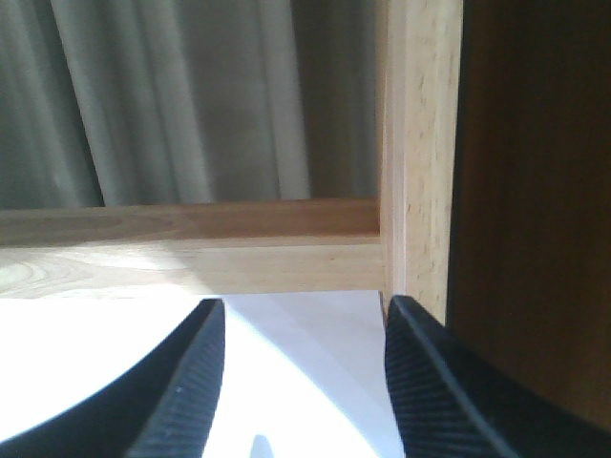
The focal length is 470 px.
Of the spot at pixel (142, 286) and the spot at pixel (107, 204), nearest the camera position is the spot at pixel (142, 286).
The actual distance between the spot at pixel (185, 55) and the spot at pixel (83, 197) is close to twenty-five centimetres.
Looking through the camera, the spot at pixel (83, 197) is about sixty-seven centimetres away.
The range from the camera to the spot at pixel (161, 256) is thirty-seven centimetres.
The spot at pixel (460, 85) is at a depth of fourteen centimetres.
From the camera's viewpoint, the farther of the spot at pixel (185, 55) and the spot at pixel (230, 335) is the spot at pixel (185, 55).
